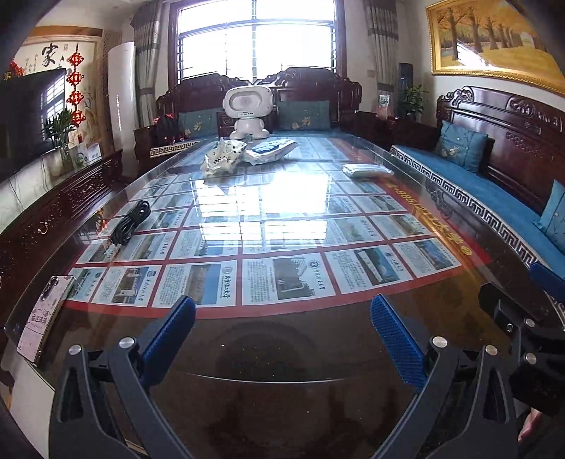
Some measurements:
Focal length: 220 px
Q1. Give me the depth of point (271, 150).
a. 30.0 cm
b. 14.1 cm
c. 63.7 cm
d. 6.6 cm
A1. c

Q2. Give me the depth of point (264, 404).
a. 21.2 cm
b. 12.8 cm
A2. b

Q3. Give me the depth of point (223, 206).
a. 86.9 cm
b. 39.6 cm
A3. b

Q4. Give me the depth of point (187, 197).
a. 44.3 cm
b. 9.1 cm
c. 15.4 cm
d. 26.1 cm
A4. a

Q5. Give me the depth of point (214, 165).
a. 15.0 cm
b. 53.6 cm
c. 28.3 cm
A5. b

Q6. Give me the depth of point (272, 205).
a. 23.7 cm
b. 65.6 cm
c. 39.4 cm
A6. c

